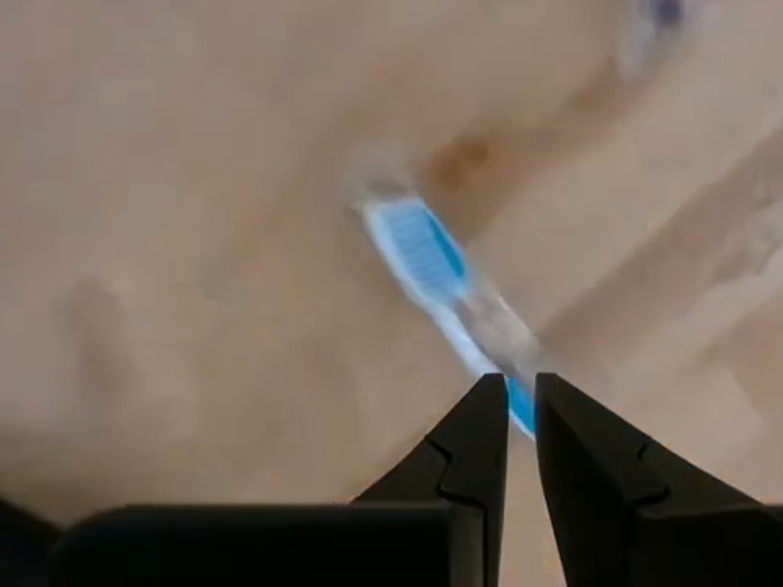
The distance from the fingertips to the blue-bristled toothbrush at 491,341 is 1.9 in.
